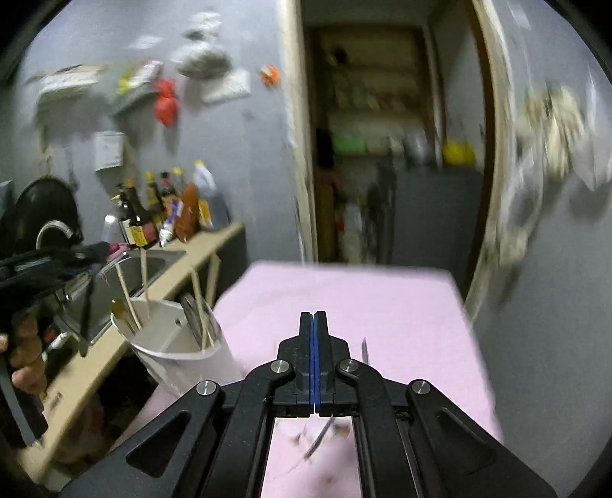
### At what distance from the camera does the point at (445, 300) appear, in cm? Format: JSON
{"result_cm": 40.6}

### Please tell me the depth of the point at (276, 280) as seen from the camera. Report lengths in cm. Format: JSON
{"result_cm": 50.1}

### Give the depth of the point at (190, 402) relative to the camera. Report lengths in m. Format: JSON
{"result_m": 0.057}

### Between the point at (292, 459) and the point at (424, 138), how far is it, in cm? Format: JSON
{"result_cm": 203.6}

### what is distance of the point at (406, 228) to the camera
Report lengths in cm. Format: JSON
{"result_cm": 109.5}

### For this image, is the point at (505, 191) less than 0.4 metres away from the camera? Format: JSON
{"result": false}

